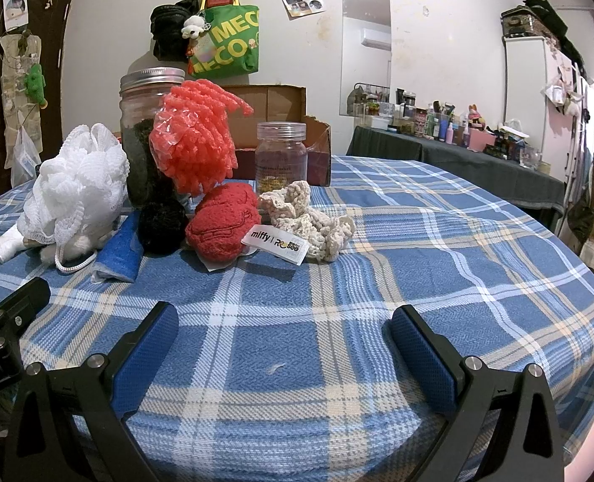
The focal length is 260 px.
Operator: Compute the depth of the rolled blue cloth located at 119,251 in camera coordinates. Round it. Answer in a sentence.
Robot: Relative to the camera, the rolled blue cloth located at 119,251 sits at a depth of 13 centimetres.
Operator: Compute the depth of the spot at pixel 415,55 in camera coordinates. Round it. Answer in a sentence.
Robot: Relative to the camera, the spot at pixel 415,55 sits at a depth of 112 centimetres.
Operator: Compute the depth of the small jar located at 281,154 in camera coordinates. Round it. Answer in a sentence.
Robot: Relative to the camera, the small jar located at 281,154 sits at a depth of 19 centimetres.
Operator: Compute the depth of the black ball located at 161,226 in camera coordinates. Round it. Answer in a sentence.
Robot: Relative to the camera, the black ball located at 161,226 sits at a depth of 14 centimetres.
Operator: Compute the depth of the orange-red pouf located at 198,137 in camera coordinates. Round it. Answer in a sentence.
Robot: Relative to the camera, the orange-red pouf located at 198,137 sits at a depth of 13 centimetres.
